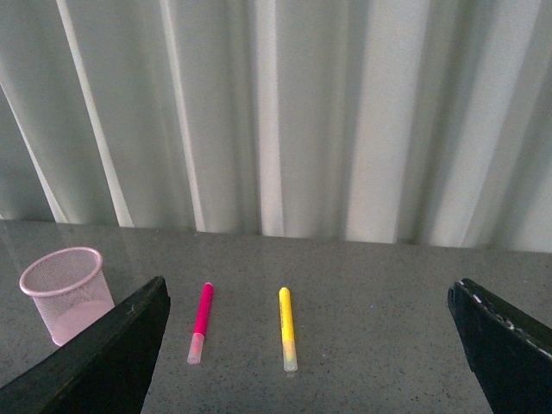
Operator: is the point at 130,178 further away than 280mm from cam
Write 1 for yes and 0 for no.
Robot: 1
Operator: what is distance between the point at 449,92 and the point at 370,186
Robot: Best guess: 18.9cm.
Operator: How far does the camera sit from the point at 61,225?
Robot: The depth is 71.7cm.
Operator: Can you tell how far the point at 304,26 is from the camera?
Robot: Around 48.5cm.
